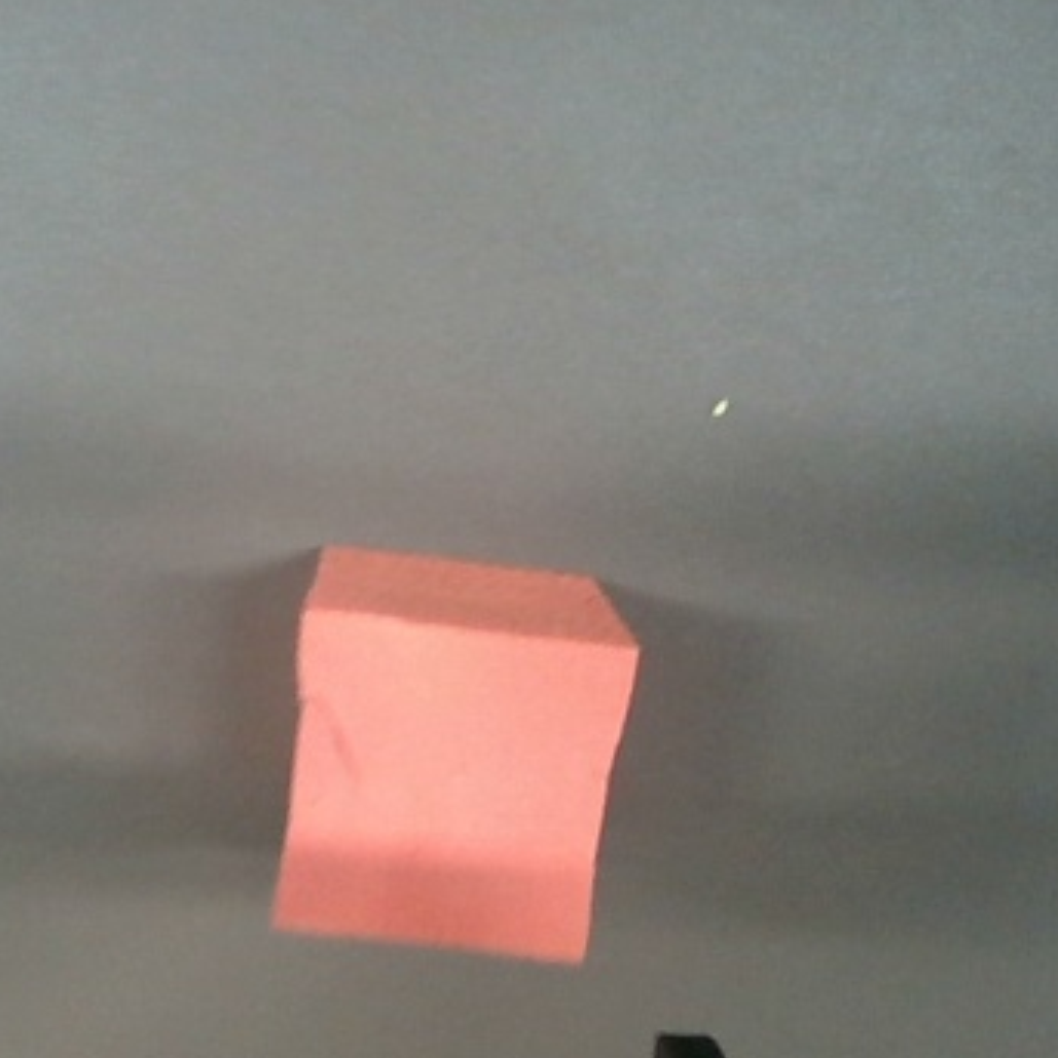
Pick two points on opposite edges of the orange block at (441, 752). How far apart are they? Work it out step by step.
Real size: about 5.5 cm
Endpoints: (296, 736), (609, 772)
Apparent size = sqrt((609 - 296)^2 + (772 - 736)^2) = 315 px
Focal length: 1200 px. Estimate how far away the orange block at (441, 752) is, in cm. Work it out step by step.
Distance = focal length * real size / apparent size = 1200 * 5.5 / 315 = 21.0 cm
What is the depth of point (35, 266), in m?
0.245
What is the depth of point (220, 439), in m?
0.253
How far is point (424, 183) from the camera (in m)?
0.237
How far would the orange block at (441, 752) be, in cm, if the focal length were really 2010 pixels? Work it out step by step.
Distance = focal length * real size / apparent size = 2010 * 5.5 / 315 = 35.1 cm
